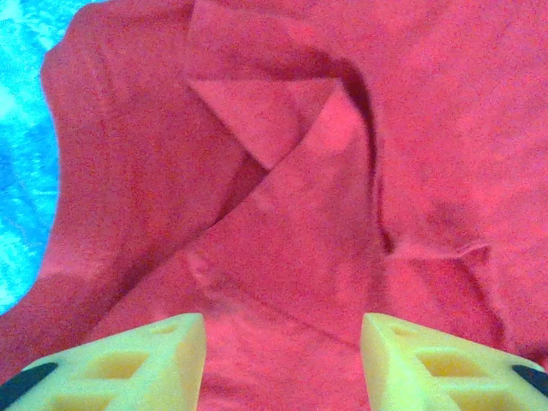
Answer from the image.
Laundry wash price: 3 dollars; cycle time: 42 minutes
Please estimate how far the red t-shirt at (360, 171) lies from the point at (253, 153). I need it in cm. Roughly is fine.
6
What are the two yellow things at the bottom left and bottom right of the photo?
Gripper fingers
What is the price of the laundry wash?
3 dollars
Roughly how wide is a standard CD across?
About 12 centimetres
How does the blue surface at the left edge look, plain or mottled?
Mottled, with lighter patches
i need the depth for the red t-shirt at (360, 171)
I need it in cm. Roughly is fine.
18
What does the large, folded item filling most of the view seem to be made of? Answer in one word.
Fabric
